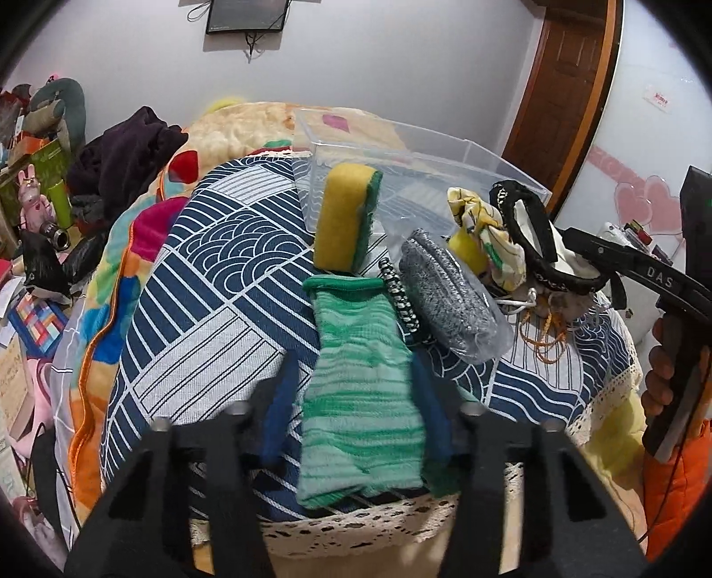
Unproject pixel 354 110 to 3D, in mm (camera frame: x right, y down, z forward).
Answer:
(-8, -607, 801)

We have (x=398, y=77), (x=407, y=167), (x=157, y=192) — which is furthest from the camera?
(x=398, y=77)

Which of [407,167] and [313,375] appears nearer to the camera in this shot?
[313,375]

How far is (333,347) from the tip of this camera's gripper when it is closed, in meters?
0.015

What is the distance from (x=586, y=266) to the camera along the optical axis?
15.8cm

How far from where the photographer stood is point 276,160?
0.315 metres

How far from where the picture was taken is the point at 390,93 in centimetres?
137.9

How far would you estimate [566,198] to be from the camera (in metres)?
1.025

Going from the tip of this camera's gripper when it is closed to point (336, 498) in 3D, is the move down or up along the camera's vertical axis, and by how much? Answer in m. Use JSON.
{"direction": "down", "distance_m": 0.043}

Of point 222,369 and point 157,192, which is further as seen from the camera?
point 157,192

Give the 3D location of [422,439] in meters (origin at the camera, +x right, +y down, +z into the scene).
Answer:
(0.025, 0.057, 0.089)

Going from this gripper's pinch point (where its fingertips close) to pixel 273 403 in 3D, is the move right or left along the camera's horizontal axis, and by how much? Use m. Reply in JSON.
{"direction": "left", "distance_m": 0.027}

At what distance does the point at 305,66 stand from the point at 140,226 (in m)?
1.325

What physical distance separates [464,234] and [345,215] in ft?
0.243

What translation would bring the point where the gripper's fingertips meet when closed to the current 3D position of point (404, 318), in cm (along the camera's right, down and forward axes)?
(2.4, -2.0, 0.3)

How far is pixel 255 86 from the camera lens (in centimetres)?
109.3

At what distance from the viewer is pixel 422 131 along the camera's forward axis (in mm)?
314

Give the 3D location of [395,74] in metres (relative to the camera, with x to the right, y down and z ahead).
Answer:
(0.234, -1.297, 1.279)

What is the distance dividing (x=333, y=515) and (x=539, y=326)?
0.191 metres

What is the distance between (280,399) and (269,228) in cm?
14.2

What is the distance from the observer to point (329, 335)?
0.421 feet

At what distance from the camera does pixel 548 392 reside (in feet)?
0.431

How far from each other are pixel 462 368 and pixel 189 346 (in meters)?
0.145

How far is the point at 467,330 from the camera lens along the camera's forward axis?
0.121m

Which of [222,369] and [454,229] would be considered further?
[454,229]

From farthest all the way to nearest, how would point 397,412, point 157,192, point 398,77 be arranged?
point 398,77
point 157,192
point 397,412

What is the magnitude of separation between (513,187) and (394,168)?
0.299 feet
